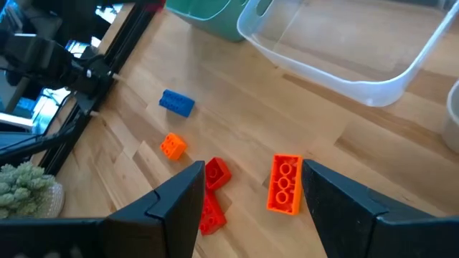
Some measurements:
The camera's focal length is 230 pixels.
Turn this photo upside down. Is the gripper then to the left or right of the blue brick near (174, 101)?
left
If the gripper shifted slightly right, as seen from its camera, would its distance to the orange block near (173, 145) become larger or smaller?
larger
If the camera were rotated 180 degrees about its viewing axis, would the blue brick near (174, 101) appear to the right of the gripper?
yes
